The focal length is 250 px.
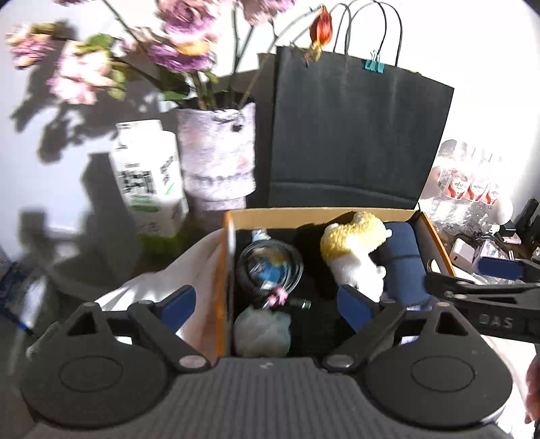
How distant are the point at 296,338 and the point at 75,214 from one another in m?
0.714

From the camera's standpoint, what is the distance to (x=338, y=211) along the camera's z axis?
0.349 metres

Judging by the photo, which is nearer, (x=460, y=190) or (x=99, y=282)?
(x=460, y=190)

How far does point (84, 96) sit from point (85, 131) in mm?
343

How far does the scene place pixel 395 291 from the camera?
0.304 metres

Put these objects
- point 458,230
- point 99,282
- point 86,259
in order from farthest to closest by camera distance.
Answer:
point 99,282
point 86,259
point 458,230

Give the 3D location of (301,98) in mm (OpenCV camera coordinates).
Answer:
(42, -162, 290)

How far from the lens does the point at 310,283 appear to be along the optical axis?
326 millimetres

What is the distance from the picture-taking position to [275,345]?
0.791 feet

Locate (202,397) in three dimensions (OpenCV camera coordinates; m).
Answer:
(-0.015, 0.038, 0.046)

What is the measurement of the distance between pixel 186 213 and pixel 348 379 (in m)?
0.403

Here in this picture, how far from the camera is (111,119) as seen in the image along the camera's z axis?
410 millimetres

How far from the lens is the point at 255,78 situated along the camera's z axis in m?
0.338

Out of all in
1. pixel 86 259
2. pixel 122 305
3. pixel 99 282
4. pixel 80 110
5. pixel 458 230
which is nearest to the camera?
pixel 122 305

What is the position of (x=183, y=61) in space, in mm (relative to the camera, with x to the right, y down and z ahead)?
(-78, -152, 187)

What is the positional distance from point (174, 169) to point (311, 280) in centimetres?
25.1

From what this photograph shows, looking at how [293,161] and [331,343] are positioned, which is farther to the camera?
[293,161]

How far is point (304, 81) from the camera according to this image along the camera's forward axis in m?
0.276

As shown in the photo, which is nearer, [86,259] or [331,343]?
[331,343]

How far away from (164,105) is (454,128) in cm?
55.4

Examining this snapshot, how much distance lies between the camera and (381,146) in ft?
1.044

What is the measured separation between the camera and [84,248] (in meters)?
0.693

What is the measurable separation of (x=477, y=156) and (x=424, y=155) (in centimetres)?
23.4
